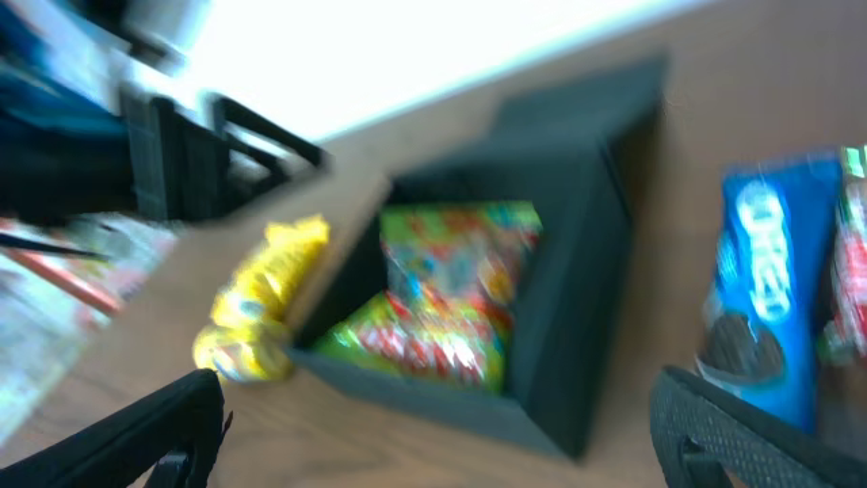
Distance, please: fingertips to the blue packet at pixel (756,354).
15.9 cm

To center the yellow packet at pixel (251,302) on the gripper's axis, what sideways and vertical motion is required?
left: 19.3 cm, down: 18.2 cm

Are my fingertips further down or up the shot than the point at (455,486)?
up

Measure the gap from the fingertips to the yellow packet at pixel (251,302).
42.0 cm

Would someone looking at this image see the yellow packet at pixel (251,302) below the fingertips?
no

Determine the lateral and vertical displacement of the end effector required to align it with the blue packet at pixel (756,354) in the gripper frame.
right: 13.4 cm, down: 4.5 cm

